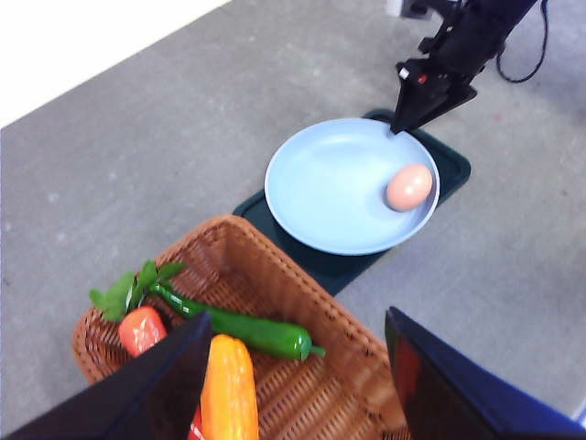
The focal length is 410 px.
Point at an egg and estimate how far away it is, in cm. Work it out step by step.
Pixel: (409, 185)
Opposite edges: (388, 201), (430, 172)
Size in pixels = √((430 - 388)² + (201 - 172)²) = 51 px
Actual size ≈ 5.9 cm
Distance from the camera = focal length · actual size / size in pixels = 410 · 5.9 / 51 = 47.4 cm
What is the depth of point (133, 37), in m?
0.73
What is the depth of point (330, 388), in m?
0.39
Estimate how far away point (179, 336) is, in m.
0.11
